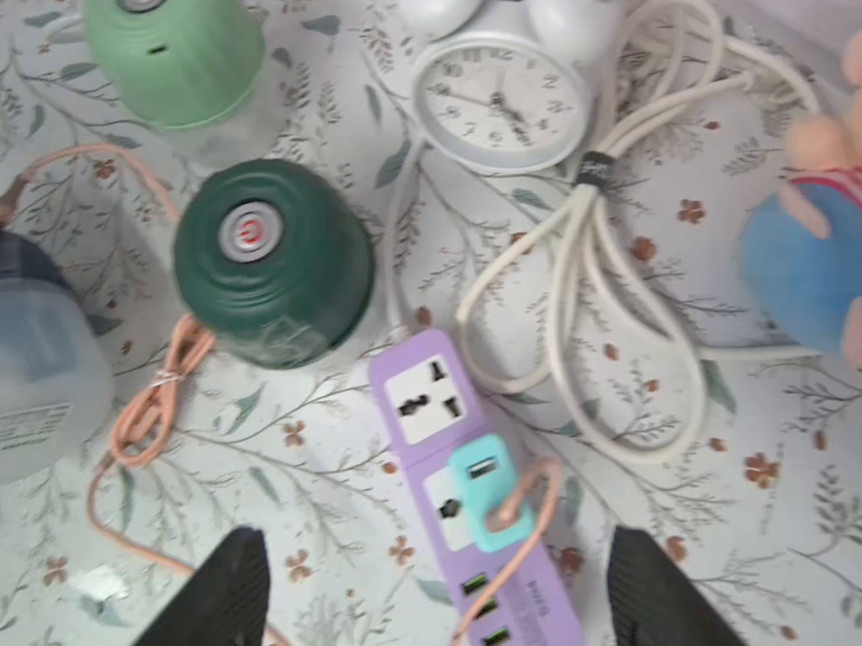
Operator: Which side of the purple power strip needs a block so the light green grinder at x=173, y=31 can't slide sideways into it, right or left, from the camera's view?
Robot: Left
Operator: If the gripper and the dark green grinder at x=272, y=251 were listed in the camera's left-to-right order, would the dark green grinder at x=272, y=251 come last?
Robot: No
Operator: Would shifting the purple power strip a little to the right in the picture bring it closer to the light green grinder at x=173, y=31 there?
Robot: No
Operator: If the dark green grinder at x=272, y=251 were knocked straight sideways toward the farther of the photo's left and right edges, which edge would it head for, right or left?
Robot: Right
